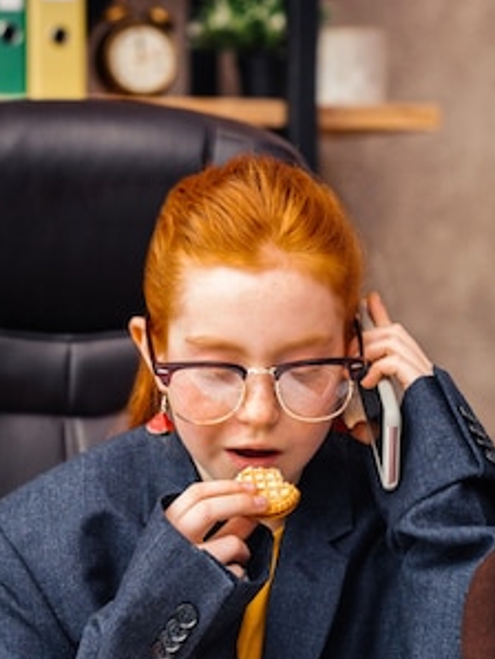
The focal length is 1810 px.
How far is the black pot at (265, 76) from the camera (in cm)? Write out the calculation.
Opposite edges: (262, 47), (262, 98)
Physical span ≈ 7.4 cm
Span in pixels = 98 - 47 = 51 px
Depth = focal length · physical span / span in pixels = 1810 · 7.4 / 51 = 262.6 cm
